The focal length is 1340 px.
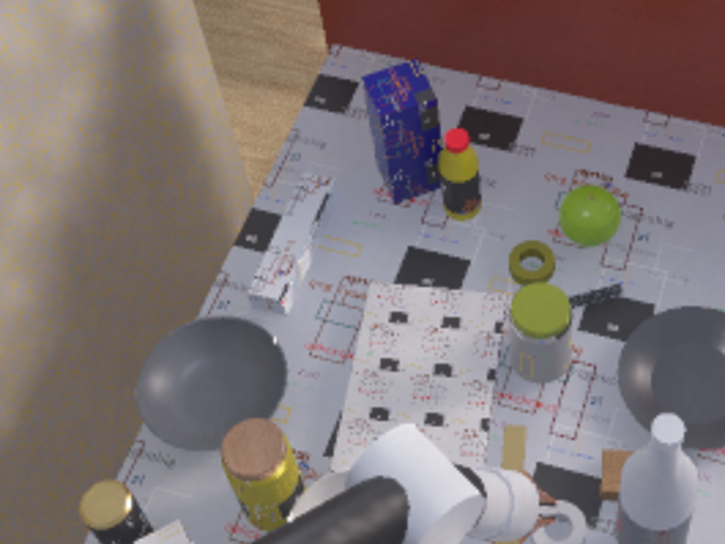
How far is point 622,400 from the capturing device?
5.120ft

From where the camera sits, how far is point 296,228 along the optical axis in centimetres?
170.0

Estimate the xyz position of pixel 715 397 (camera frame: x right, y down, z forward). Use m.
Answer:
(0.414, 0.148, 1.543)

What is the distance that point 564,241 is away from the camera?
1687 millimetres

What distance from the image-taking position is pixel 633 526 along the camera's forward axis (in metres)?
1.337

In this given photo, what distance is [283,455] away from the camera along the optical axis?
141.5cm

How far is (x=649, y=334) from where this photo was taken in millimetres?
1583

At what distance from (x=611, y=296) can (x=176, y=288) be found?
80.8cm

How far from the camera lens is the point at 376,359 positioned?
63.13 inches

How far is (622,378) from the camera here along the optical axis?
1552 millimetres

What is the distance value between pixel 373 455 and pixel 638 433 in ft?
2.167

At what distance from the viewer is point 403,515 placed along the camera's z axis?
3.057ft

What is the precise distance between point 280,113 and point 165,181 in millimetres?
720

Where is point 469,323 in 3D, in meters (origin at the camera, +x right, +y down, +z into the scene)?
(0.130, 0.062, 1.614)

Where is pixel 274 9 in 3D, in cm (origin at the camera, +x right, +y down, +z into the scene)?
(-18.5, -56.4, 287.4)
